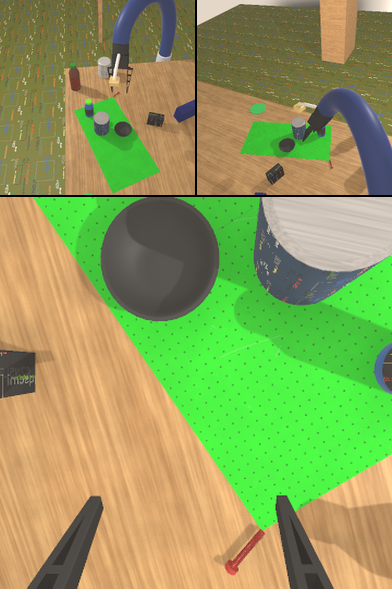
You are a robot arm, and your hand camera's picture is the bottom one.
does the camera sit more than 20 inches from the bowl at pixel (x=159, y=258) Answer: No.
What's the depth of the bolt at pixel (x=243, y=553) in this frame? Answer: 27.3 centimeters.
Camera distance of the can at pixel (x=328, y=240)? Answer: 14.4 centimeters.
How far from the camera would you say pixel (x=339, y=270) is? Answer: 14.8 centimeters.
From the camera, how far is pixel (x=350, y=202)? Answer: 14.1 centimeters.
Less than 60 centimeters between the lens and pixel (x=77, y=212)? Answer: Yes.
